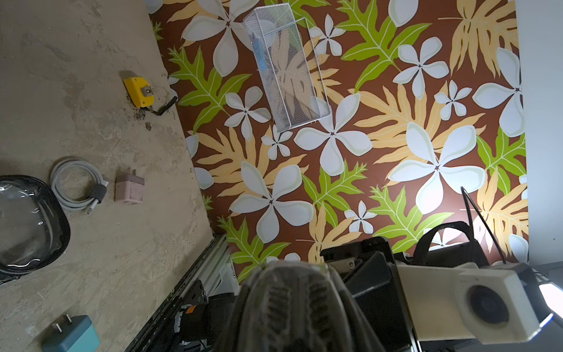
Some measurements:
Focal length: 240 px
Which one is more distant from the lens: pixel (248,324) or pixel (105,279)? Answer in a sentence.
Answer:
Pixel (105,279) lies farther out.
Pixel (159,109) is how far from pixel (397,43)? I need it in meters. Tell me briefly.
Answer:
Best guess: 0.640m.
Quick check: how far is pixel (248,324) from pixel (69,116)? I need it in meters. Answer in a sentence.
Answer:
I get 0.465m.
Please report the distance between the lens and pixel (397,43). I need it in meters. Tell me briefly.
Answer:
About 0.624m from the camera.
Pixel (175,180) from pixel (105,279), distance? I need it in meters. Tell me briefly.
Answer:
approx 0.263m
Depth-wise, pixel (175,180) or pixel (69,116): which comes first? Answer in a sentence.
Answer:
Pretty sure it's pixel (69,116).
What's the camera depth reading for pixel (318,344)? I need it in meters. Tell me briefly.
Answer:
0.061m from the camera.
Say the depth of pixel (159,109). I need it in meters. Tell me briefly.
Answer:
About 0.602m.
